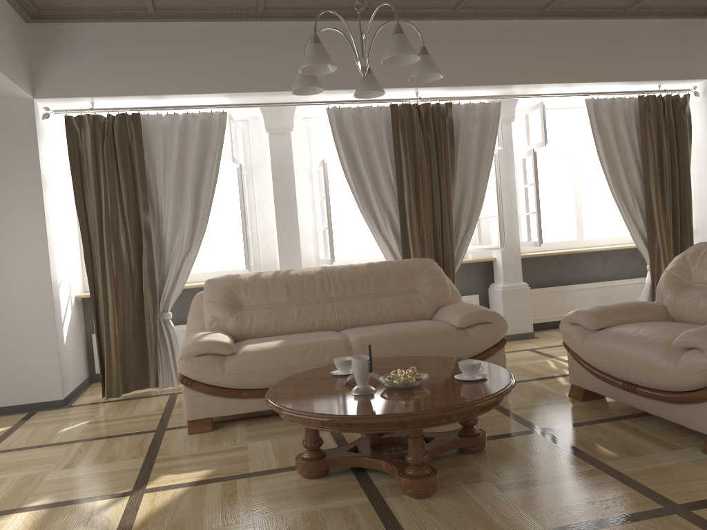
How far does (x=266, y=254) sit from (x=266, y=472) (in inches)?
121

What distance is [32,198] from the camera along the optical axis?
4.52m

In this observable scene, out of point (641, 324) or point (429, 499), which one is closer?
point (429, 499)

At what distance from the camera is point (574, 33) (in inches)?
212

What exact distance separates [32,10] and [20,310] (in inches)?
84.8

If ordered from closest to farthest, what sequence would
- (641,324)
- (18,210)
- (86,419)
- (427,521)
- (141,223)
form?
1. (427,521)
2. (641,324)
3. (86,419)
4. (18,210)
5. (141,223)

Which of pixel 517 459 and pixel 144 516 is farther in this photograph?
pixel 517 459

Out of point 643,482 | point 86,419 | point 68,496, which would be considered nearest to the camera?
point 643,482

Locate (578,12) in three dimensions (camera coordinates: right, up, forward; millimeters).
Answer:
(1943, 2181, 5277)

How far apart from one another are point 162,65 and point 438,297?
2738 mm

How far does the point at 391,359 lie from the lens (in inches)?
133

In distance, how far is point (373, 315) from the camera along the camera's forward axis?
4.35 metres

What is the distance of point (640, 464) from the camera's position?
265 centimetres

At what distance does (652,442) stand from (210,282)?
9.61 ft

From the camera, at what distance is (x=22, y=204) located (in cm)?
451

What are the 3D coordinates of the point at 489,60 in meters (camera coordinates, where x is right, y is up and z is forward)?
(1.16, 1.75, 5.22)

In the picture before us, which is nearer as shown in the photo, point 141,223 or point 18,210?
point 18,210

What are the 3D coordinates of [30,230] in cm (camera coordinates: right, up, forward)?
(-239, 26, 452)

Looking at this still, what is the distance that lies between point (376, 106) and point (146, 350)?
2.77 metres

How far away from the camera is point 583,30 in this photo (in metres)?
5.40

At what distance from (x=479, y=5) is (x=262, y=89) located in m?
1.90

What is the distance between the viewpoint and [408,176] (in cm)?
515

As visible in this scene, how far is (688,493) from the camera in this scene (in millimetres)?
2331
